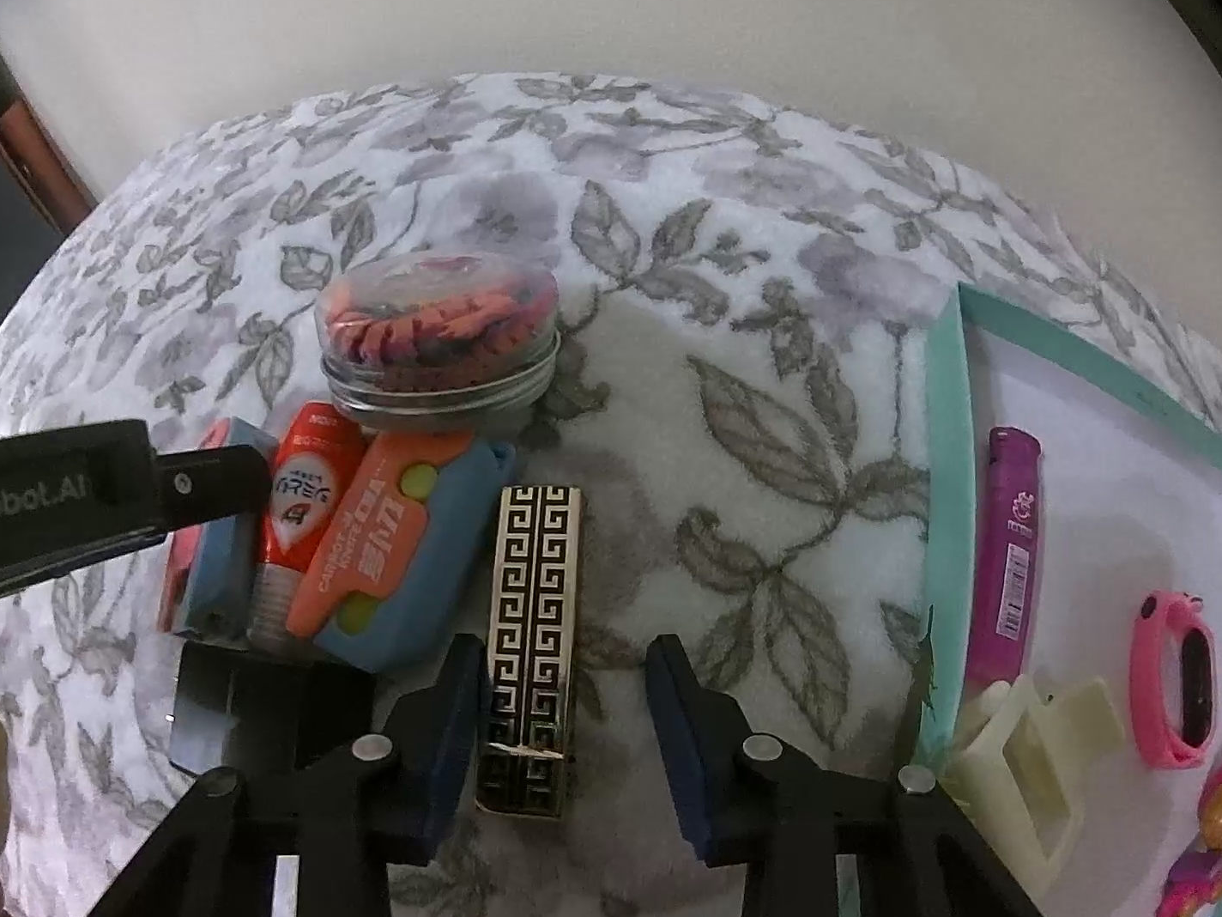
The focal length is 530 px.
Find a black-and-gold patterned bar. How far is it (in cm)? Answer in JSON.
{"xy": [532, 592], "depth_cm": 11.9}
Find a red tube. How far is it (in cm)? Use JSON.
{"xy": [301, 495], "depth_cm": 13.4}
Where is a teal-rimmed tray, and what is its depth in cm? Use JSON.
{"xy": [949, 487], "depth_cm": 11.0}
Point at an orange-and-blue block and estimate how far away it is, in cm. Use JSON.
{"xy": [395, 556], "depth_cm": 12.1}
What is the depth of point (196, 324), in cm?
20.9
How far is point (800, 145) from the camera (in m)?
0.201
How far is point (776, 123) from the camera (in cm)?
21.2
